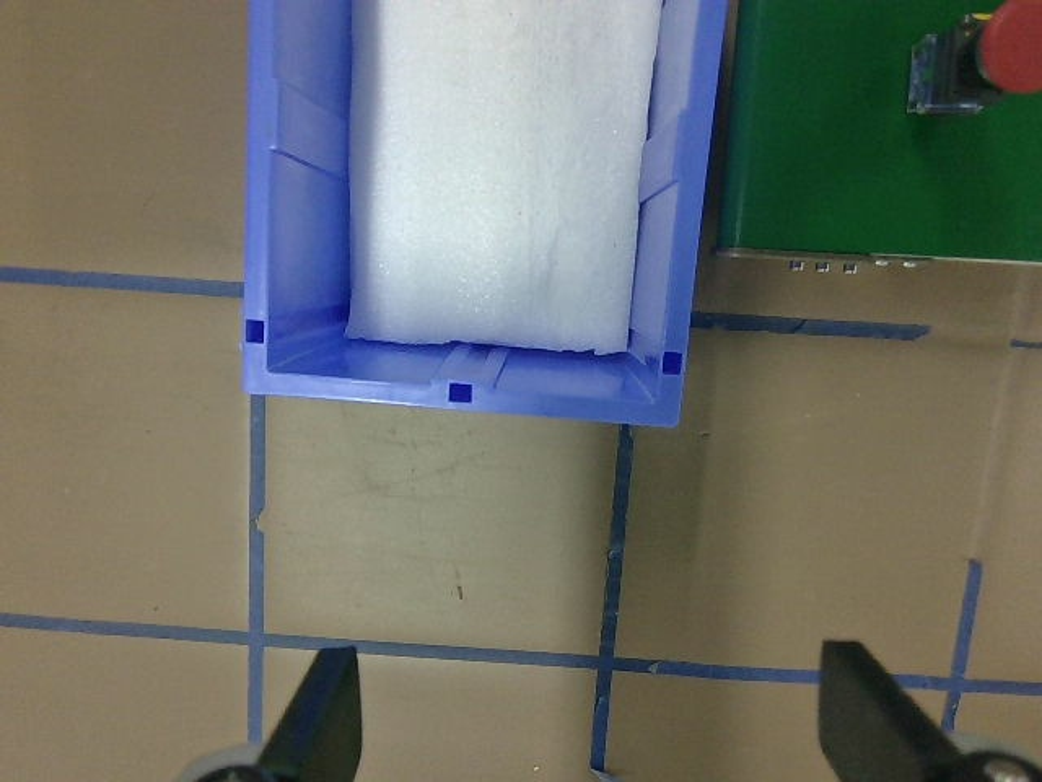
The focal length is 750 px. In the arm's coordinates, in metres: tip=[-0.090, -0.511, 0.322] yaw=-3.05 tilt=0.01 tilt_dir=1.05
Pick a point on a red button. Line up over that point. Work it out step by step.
Red button: at (1011, 39)
Where the gripper would land: (552, 419)
Offset right in the image ≈ 0.185 m
Offset up in the image ≈ 0.179 m
Image right, in the arm's axes = (cos(yaw), sin(yaw)) = (cos(-3.05), sin(-3.05)) = (-0.996, -0.091)
Image up, in the arm's axes = (-sin(yaw), cos(yaw)) = (0.091, -0.996)
Move = offset right × image right + offset up × image up = 0.185 × (-0.996, -0.091) + 0.179 × (0.091, -0.996) = (-0.168, -0.195) m
New position = tip + move = (-0.090, -0.511) + (-0.168, -0.195) = (-0.258, -0.706) m
Distance to move = √((-0.168)² + (-0.195)²) = 0.257 m
Lined up before the move (within 0.02 m)? 0.257 ≥ 0.02, so no
